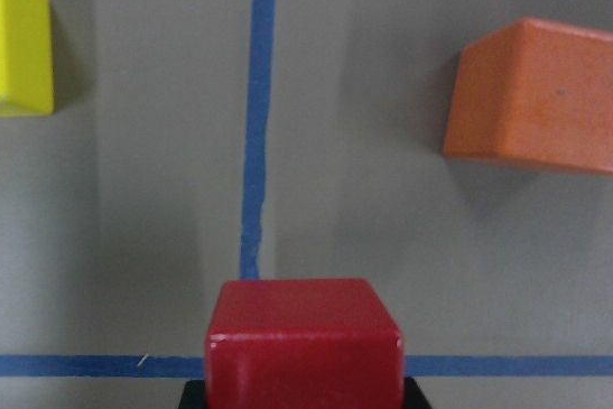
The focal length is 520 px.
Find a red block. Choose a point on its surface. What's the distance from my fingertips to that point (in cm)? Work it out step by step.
Where the fingertips would meet: at (297, 406), depth ≈ 16.0 cm
Red block: at (305, 353), depth ≈ 13.0 cm
Ahead = object depth - fingertip depth = 13.0 - 16.0 = -3.0 cm
Right of the fingertips ≈ 0.0 cm
Down from the fingertips ≈ -2.4 cm
Distance = √(ahead² + right² + down²) = √((-3.0)² + 0.0² + (-2.4)²) = 3.8 cm
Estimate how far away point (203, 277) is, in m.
0.218
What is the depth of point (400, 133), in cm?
21.7
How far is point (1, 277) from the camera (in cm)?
21.3
